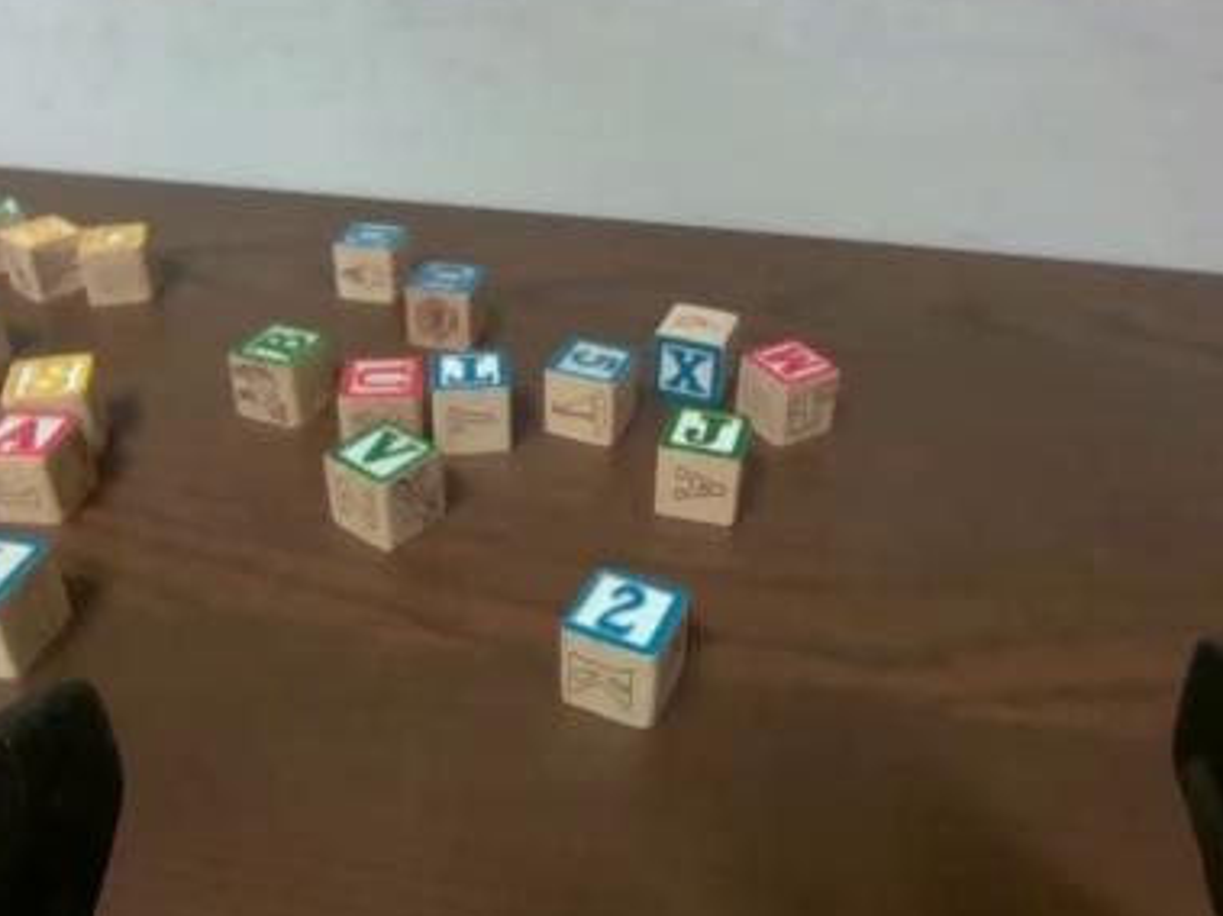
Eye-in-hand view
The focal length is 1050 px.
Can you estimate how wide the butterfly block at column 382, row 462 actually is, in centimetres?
4.3 cm

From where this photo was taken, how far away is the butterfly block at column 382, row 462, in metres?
0.361 m

